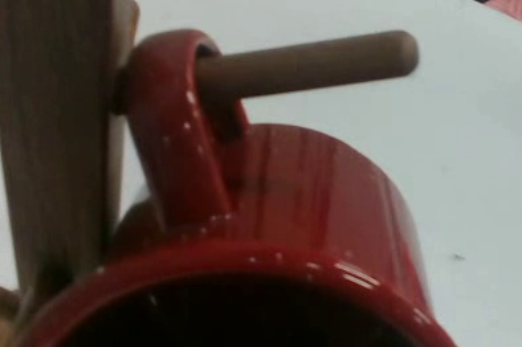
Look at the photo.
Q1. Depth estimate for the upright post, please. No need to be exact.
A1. The upright post sits about 6 inches away.

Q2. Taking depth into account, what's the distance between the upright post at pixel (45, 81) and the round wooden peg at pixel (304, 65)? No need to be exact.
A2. Around 2 inches, point to point.

